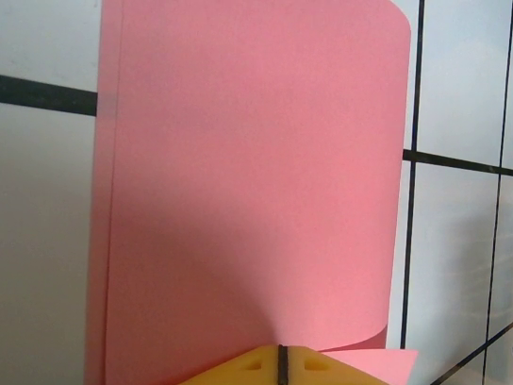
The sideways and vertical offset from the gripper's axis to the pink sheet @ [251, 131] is 0.01 m left and 0.05 m up.
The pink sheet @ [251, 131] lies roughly 0.06 m from the fingertips.
